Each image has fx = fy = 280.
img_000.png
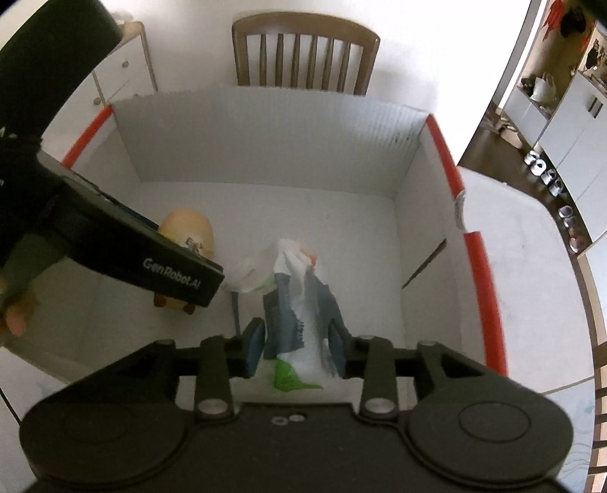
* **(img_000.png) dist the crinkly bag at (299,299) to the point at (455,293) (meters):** 0.09
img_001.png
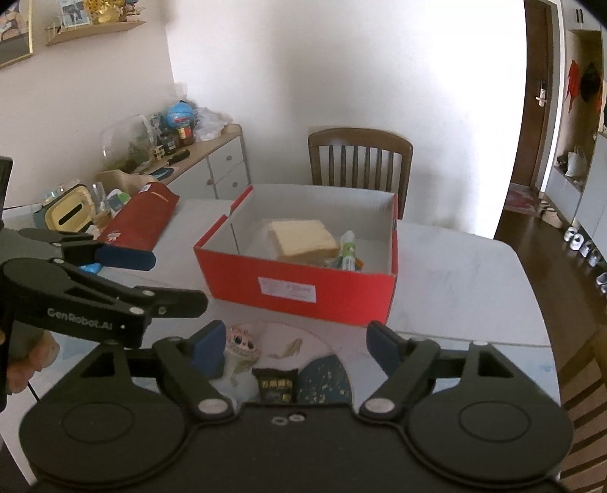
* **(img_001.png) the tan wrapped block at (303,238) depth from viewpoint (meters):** 0.44
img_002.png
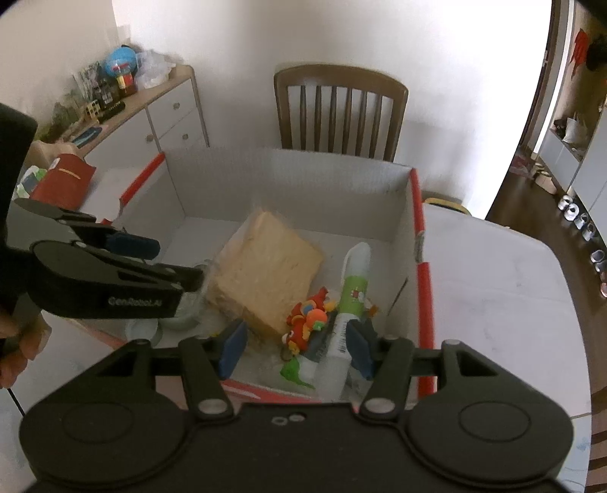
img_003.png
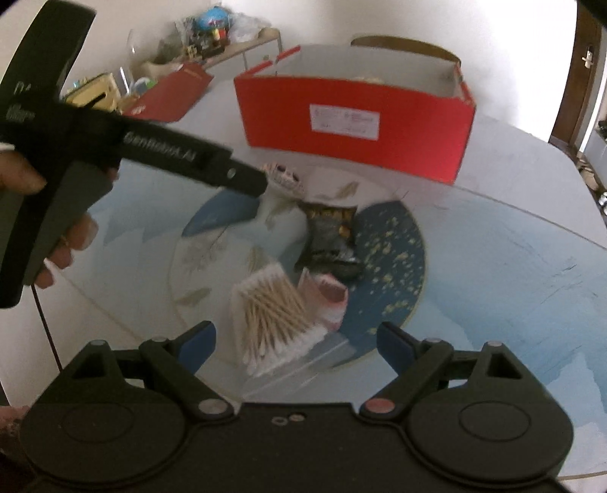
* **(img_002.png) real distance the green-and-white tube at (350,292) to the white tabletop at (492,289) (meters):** 0.20
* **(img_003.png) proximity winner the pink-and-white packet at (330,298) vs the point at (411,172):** pink-and-white packet at (330,298)
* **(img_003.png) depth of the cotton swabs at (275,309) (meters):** 0.20
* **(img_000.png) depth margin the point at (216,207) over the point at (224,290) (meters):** 0.04
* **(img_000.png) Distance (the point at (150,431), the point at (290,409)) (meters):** 0.03
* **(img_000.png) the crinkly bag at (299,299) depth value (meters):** 0.14
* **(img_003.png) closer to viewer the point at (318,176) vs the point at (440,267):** point at (440,267)
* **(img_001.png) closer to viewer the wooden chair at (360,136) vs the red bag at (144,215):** red bag
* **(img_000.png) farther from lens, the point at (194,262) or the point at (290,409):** point at (194,262)
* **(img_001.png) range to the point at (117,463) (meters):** 0.03
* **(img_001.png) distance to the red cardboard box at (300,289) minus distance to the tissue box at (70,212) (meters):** -0.26
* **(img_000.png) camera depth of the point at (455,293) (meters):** 0.14
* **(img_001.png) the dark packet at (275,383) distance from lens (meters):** 0.30
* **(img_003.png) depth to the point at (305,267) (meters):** 0.22
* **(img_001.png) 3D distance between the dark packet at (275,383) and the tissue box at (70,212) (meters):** 0.79
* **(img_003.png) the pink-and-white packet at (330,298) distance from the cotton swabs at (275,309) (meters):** 0.04
